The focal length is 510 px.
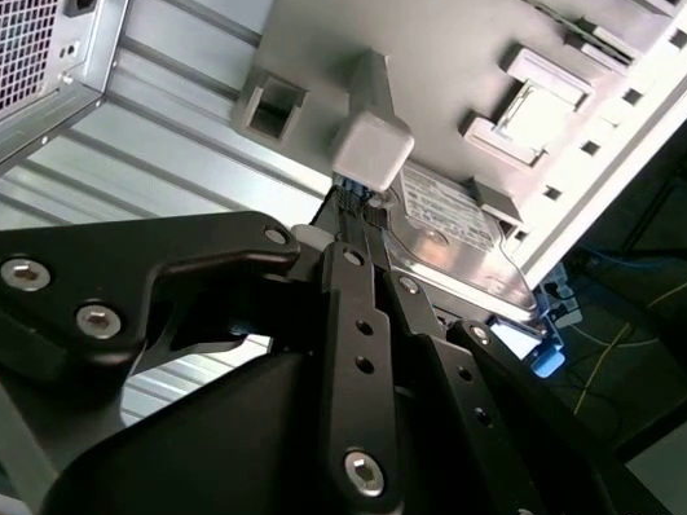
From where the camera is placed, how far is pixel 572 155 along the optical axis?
364 millimetres

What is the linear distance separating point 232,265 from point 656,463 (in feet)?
6.49

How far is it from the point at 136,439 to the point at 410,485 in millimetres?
39

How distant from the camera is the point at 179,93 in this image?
0.34 m

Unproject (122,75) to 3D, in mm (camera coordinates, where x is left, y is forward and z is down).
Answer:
(149, 337, -123)

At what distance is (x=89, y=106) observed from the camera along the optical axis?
1.048ft

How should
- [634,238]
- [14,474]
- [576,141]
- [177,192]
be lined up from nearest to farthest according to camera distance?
[14,474] < [576,141] < [177,192] < [634,238]

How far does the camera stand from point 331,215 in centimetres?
15.5

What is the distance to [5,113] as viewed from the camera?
25.0cm

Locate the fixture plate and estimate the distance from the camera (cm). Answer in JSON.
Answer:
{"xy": [426, 30], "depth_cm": 31.5}

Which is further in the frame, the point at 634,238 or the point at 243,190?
the point at 634,238

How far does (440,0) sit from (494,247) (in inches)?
5.93

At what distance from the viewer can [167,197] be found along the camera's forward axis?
38.5cm

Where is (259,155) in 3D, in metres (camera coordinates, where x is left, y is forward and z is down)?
(0.061, 0.367, -0.073)

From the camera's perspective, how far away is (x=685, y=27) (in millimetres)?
320

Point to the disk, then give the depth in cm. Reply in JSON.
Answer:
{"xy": [465, 229], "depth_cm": 29.6}

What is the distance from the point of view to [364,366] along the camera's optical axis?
0.285 feet

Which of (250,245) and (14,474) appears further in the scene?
(250,245)

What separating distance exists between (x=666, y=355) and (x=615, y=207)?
21.93 inches
